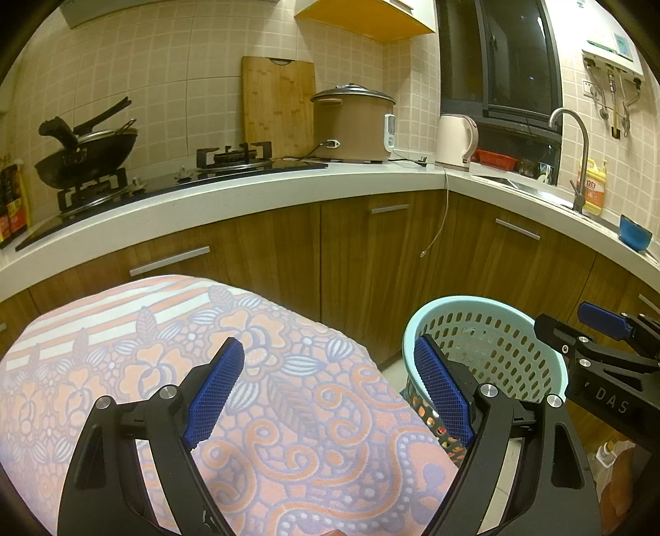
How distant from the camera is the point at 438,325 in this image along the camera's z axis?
39.7 centimetres

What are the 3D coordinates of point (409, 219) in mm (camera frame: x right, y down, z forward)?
(221, -151, 669)

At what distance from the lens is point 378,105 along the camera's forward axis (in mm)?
613

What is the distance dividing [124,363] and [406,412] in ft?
0.880

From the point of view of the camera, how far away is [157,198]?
1.056ft

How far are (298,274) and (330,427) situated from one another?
0.388m

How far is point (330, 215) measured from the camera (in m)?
0.510

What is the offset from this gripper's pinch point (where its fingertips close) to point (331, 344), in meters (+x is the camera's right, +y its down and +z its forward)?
(0.001, 0.033, 0.105)

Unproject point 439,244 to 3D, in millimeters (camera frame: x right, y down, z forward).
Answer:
(361, -95, 779)

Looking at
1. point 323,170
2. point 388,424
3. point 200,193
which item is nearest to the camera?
point 388,424

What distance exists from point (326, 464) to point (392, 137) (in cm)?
79.7

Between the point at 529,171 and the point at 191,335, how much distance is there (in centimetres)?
134.8

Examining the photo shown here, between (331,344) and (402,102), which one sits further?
(402,102)

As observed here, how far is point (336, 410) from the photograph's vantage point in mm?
174

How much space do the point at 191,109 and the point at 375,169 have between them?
2.252ft

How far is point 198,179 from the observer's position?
1.321ft

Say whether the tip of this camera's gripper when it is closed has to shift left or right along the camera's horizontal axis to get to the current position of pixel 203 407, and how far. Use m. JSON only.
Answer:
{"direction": "left", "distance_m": 0.043}

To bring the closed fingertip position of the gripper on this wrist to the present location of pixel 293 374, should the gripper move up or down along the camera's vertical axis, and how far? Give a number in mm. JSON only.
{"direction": "down", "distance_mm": 50}

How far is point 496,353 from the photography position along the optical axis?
1.270 feet

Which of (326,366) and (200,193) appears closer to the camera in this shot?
(326,366)

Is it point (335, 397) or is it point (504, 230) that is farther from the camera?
point (504, 230)

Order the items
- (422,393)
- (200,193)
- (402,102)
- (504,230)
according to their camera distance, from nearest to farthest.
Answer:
(422,393) → (200,193) → (504,230) → (402,102)

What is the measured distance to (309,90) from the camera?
2.763ft

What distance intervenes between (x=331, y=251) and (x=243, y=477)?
0.473 m

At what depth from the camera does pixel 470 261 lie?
700mm

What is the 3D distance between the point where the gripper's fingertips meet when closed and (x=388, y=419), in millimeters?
96

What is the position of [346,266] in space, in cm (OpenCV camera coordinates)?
(3.9, -1.6, 60.2)
